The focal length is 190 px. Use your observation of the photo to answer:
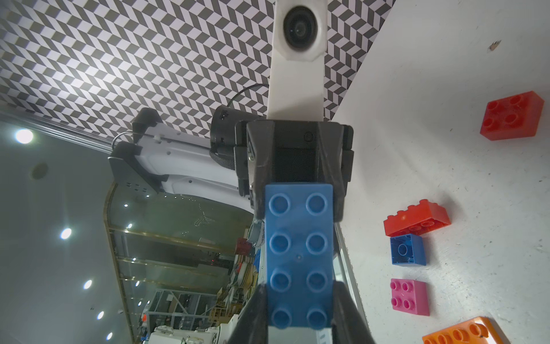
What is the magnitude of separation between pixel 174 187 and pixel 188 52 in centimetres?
33.0

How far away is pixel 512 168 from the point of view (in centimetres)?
17.0

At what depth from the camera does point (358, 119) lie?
41.7 cm

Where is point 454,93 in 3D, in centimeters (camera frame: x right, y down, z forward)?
(20.6, -10.0, 23.8)

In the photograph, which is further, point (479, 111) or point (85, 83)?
point (85, 83)

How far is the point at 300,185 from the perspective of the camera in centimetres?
9.0

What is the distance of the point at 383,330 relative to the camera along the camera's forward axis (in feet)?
0.77

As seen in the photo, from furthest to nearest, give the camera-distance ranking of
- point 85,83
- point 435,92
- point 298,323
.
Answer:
point 85,83 > point 435,92 > point 298,323

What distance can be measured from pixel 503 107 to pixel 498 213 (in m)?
0.09

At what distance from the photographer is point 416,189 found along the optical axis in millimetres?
247

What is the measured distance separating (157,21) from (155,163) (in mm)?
338

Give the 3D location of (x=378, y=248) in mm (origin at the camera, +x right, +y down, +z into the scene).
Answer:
(129, 92, 273)

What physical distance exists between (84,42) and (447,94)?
739mm

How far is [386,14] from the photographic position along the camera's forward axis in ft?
1.50

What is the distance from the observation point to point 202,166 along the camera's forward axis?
1.069ft

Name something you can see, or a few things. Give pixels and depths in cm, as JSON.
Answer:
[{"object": "blue brick", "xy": [299, 256], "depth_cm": 8.8}]

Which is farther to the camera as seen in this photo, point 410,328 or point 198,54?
point 198,54

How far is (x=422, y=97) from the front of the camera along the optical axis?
27.9 centimetres
